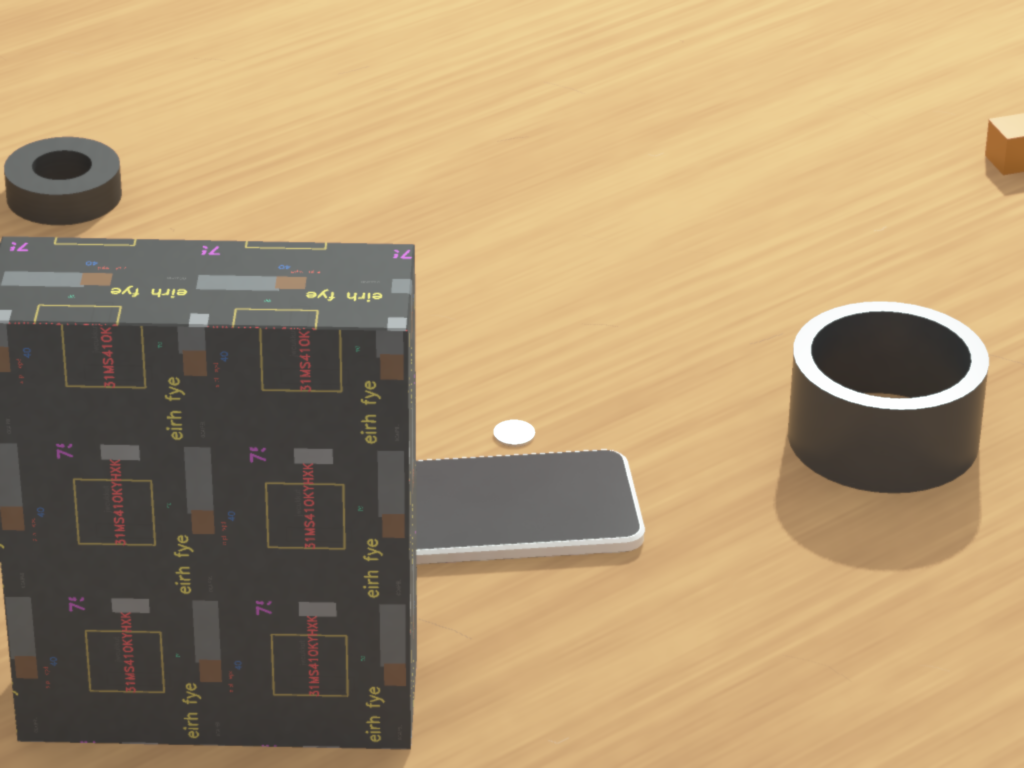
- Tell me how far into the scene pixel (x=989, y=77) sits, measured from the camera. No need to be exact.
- roughly 1.8 m
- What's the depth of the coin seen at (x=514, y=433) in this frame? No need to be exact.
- roughly 1.5 m
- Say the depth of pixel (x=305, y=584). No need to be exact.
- roughly 1.3 m
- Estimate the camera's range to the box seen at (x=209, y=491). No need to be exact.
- roughly 1.3 m
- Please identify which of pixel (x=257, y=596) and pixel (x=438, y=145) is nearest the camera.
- pixel (x=257, y=596)
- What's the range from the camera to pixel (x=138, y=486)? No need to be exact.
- roughly 1.3 m
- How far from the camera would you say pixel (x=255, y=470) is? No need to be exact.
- roughly 1.3 m
